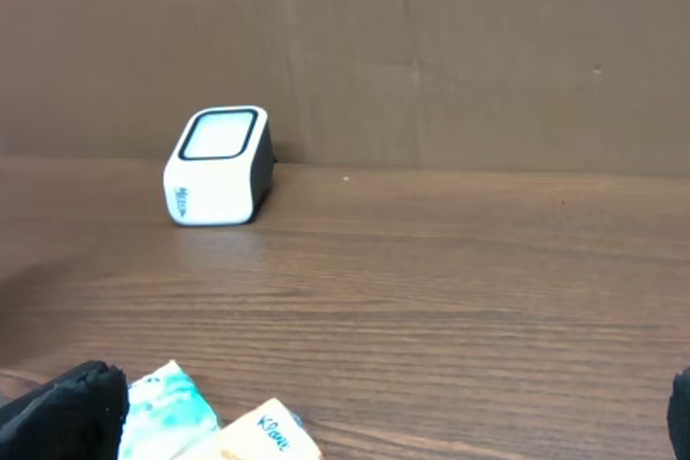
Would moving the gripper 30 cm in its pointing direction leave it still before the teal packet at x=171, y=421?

nope

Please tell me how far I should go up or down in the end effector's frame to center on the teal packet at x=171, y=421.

16.1 cm down

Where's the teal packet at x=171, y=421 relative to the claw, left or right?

left

